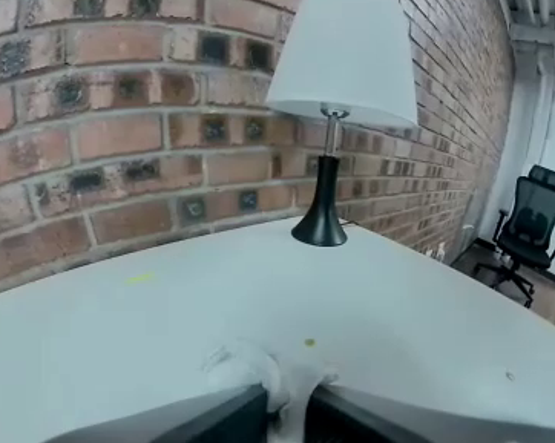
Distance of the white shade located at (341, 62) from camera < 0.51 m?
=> yes
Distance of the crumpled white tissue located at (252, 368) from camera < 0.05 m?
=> no
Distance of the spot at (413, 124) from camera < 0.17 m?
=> no
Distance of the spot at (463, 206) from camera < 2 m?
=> yes
